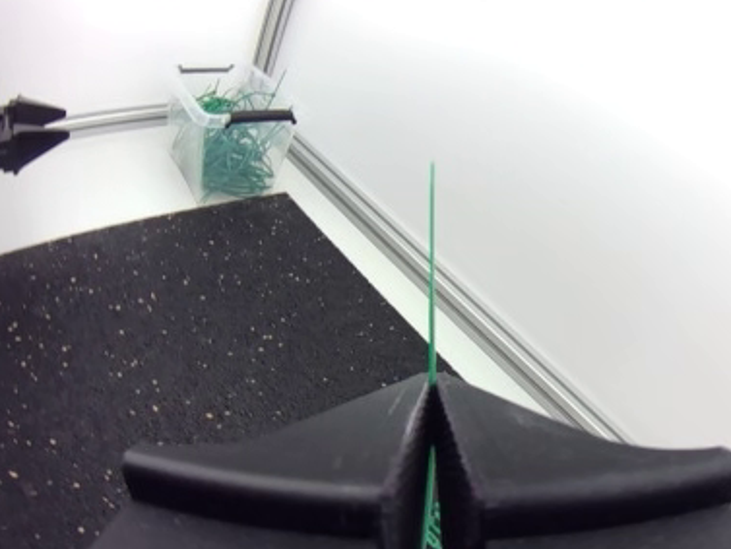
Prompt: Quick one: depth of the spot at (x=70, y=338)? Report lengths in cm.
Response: Roughly 42.8cm.

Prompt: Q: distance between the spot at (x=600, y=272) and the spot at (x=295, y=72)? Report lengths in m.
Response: I'd say 0.760m.

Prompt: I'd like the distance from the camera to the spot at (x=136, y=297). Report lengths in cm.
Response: 50.5cm.

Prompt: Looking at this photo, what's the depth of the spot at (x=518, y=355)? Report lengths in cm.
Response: It's roughly 58.5cm from the lens.

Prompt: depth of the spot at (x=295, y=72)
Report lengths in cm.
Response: Approximately 90.9cm.

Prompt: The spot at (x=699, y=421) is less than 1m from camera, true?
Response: yes

